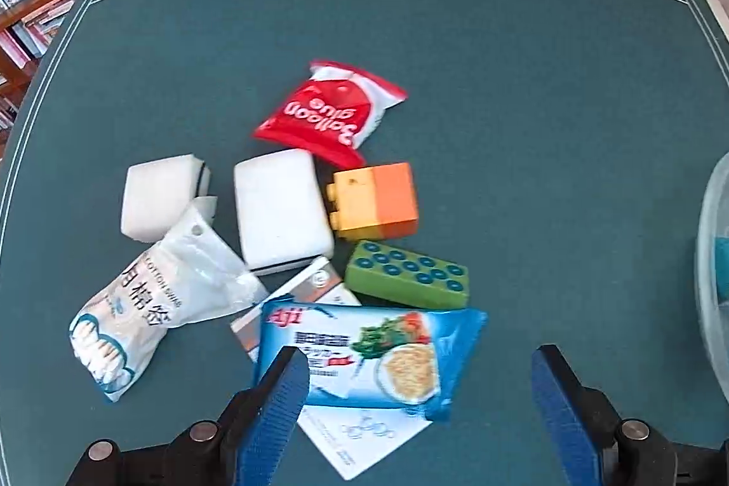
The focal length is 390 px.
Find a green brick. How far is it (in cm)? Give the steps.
Location: (378, 270)
Edge pixels: (348, 262), (468, 293)
Size in pixels = sqrt((468 - 348)^2 + (293 - 262)^2) = 124 px
Physical size ≈ 5.9 cm
Distance from the camera = focal length * physical size / size in pixels = 390 * 5.9 / 124 = 18.6 cm
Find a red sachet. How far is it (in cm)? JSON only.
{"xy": [332, 112], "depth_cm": 20.9}
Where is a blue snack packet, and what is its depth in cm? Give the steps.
Location: (371, 356)
Edge pixels: (363, 407), (375, 307)
Size in pixels = sqrt((375 - 363)^2 + (407 - 307)^2) = 101 px
Physical size ≈ 4.5 cm
Distance from the camera = focal length * physical size / size in pixels = 390 * 4.5 / 101 = 17.4 cm
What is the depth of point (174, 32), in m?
0.245
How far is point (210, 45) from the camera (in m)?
0.243
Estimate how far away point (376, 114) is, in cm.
21.9
